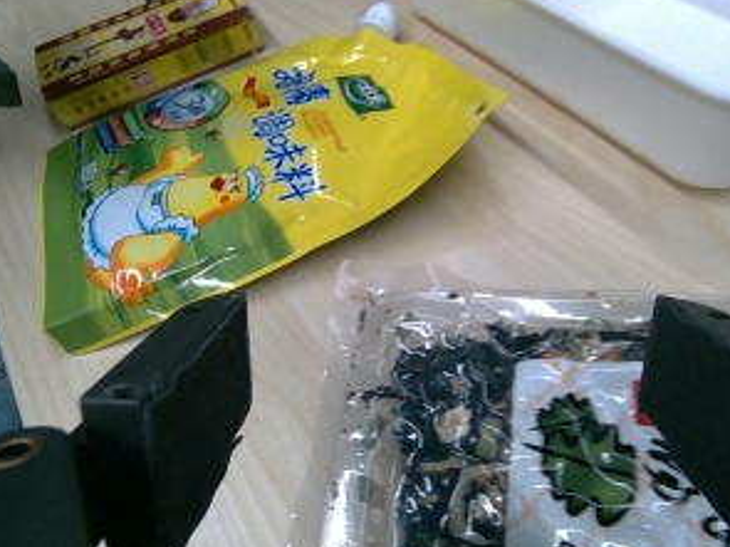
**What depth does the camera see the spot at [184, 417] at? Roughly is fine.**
3 inches.

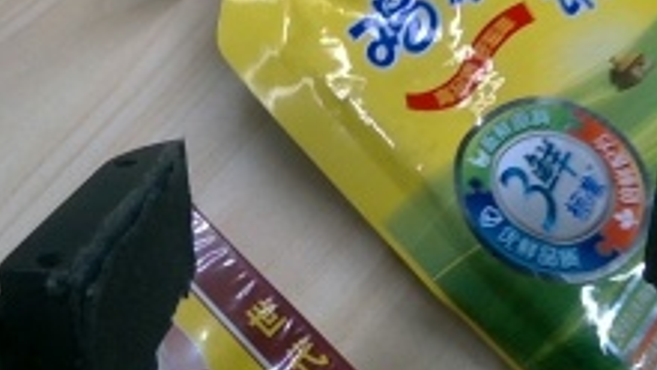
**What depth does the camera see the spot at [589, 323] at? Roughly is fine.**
5 inches.

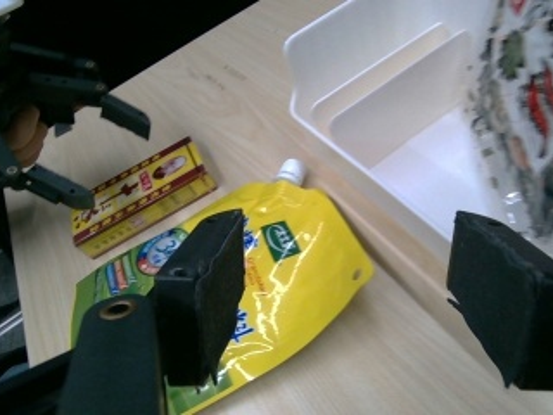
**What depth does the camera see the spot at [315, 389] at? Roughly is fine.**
8 inches.

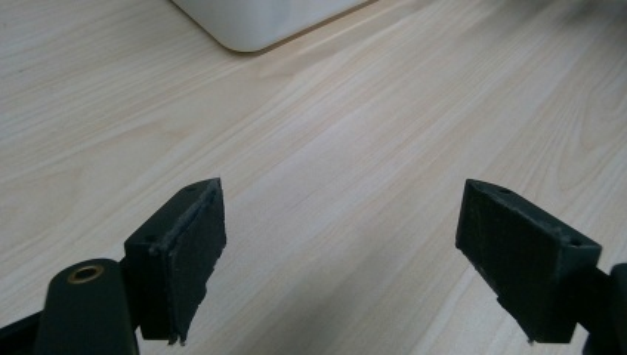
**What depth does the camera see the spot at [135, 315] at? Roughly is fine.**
3 inches.

